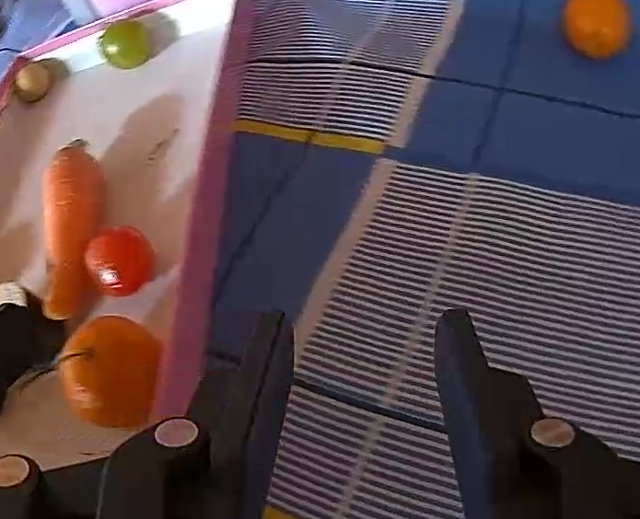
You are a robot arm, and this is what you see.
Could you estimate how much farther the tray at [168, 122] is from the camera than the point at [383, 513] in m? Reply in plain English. Seen from the camera, the tray at [168, 122] lies further off than the point at [383, 513] by about 0.128 m.
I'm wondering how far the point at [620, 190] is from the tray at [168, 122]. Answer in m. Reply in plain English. From the tray at [168, 122] to the point at [620, 190] it is 0.225 m.
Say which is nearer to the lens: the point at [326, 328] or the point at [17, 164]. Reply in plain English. Depth-wise, of the point at [326, 328] and the point at [17, 164], the nearer is the point at [326, 328].
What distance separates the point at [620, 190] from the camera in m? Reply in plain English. The scene depth at the point at [620, 190] is 0.201 m.
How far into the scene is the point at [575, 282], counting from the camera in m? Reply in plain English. Seen from the camera, the point at [575, 282] lies at a depth of 0.186 m.
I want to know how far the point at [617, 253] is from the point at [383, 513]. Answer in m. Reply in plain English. As the crow flies, the point at [617, 253] to the point at [383, 513] is 0.122 m.
